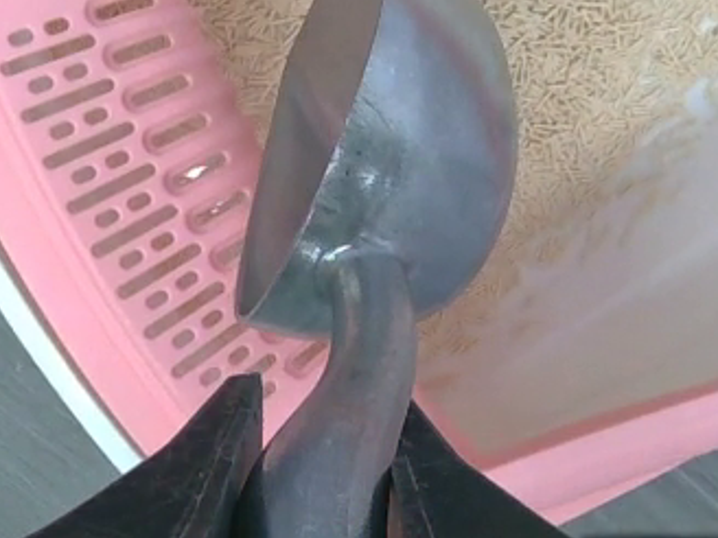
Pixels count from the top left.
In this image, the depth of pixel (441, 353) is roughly 34.0 centimetres.
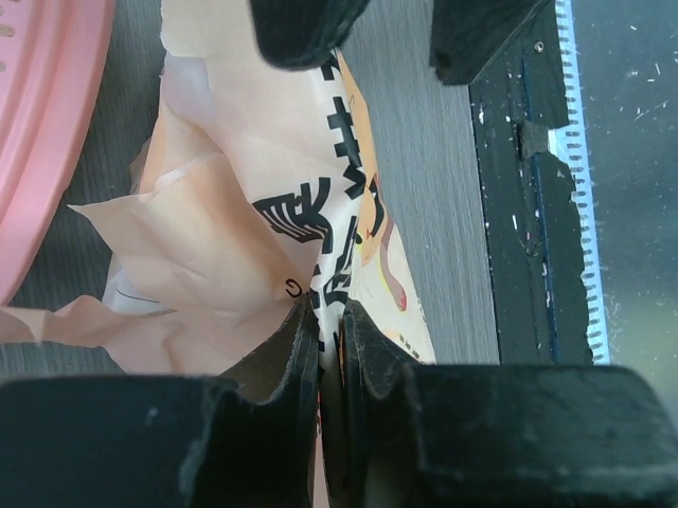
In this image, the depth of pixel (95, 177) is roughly 24.0 centimetres.
